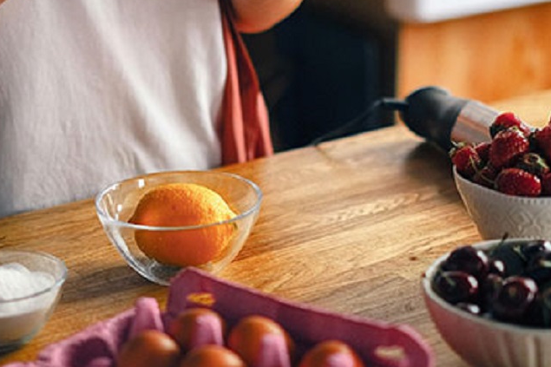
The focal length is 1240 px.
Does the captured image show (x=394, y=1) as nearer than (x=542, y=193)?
No

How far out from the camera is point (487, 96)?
2.73 metres

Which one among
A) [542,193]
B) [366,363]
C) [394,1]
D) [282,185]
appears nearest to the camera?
[366,363]

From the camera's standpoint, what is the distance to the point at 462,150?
116 cm

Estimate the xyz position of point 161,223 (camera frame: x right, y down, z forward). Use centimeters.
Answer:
(-10, 4, 112)

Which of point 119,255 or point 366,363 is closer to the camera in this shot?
point 366,363

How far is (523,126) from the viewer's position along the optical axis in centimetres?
120

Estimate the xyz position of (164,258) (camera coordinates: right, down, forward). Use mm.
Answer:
(-101, 68, 1123)

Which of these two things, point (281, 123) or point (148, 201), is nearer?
point (148, 201)

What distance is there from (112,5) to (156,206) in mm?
412

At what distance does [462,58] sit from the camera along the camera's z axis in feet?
8.77

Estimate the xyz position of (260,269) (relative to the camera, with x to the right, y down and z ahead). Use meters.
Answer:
(-0.01, 0.08, 1.18)

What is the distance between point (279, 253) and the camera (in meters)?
1.21

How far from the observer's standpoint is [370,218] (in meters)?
1.30

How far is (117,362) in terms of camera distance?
875 mm

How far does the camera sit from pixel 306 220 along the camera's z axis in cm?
129

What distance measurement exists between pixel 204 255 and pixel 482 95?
1.70m

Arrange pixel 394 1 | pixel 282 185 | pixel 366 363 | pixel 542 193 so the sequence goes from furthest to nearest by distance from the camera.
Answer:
1. pixel 394 1
2. pixel 282 185
3. pixel 542 193
4. pixel 366 363

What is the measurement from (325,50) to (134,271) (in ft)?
5.59

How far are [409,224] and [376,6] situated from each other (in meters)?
1.40

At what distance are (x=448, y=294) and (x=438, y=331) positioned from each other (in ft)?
0.19

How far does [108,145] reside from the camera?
1482 millimetres

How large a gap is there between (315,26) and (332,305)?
181cm
